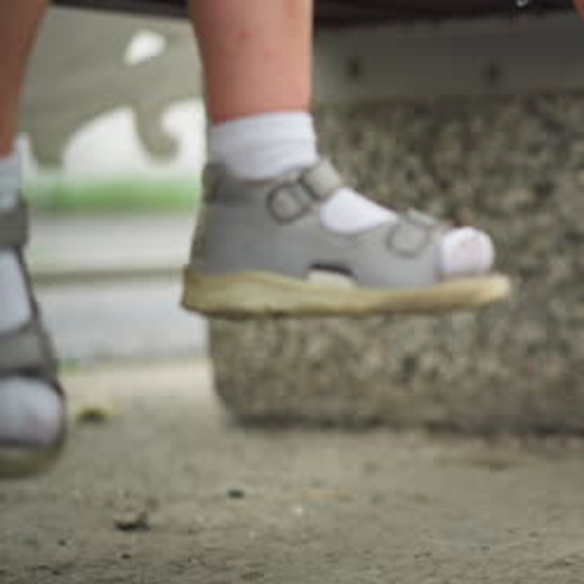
Input: longest dimension the grey sandal seen at x=297, y=248
Answer in inches. No need to be exact.
Output: 7 inches.
Input: Say the depth of the white sock seen at x=344, y=206. Answer in inches. No need to be exact.
Output: 43 inches.
Input: please estimate depth for the speckled stone block
Answer in inches. No need to be exact.
Output: 58 inches.
Input: width of the white sock seen at x=344, y=206? Answer in inches. No need to be exact.
Output: 2 inches.
Input: Does the grey sandal seen at x=297, y=248 have a width larger than 4.9 inches? (yes/no)
Output: No.
